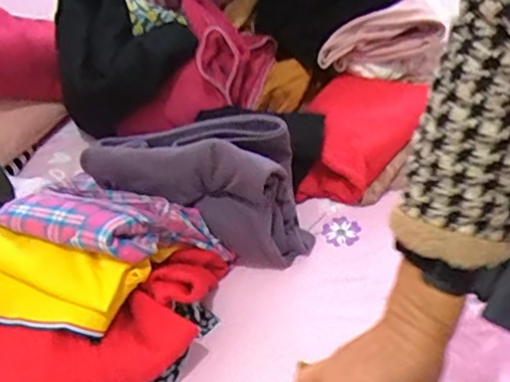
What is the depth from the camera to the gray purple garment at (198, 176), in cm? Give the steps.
Opposite edges: (84, 171), (292, 171)
Actual span across the line of sight ≈ 24.2 cm
Span in the image = 292 - 84 = 208 px
Focal length ≈ 570 px
Depth = focal length · actual span / span in the image = 570 · 24.2 / 208 = 66.3 cm
